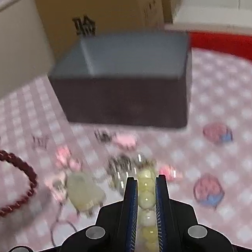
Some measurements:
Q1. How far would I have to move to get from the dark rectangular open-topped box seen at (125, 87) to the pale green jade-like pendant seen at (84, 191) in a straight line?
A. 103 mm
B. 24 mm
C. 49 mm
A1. A.

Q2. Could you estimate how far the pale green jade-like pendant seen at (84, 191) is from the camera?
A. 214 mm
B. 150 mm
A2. A.

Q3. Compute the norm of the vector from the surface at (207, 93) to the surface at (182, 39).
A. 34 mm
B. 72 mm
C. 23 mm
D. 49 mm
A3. B.

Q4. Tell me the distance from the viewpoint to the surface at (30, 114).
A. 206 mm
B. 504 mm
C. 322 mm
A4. C.

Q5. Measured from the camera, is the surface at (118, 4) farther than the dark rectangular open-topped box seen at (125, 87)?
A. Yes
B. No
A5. A.

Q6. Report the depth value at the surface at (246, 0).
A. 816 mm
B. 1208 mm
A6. B.

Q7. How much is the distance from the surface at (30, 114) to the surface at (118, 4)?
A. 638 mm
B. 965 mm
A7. A.

